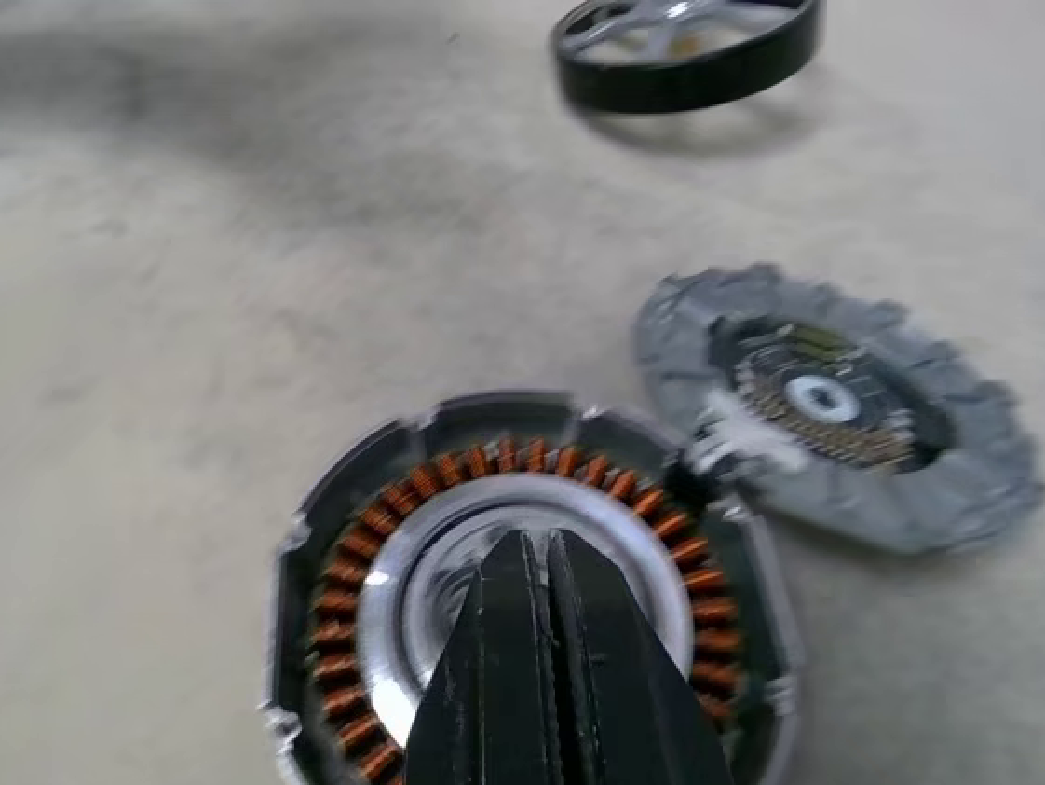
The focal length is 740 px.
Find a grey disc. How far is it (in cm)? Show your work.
Position in the image: (865, 433)
Edge pixels: (636, 340), (1036, 477)
Apparent size = sqrt((1036 - 636)^2 + (477 - 340)^2) = 423 px
Actual size: about 8.4 cm
Depth = focal length * actual size / apparent size = 740 * 8.4 / 423 = 14.7 cm
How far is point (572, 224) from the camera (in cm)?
21.0
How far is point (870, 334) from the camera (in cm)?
17.4
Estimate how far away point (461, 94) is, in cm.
24.7
